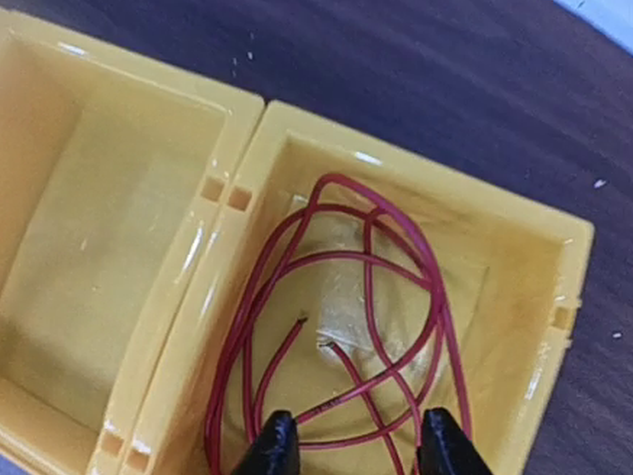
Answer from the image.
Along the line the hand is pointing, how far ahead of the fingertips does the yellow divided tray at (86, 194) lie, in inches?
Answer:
approximately 5.2 in
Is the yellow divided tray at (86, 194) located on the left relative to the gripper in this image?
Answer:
yes
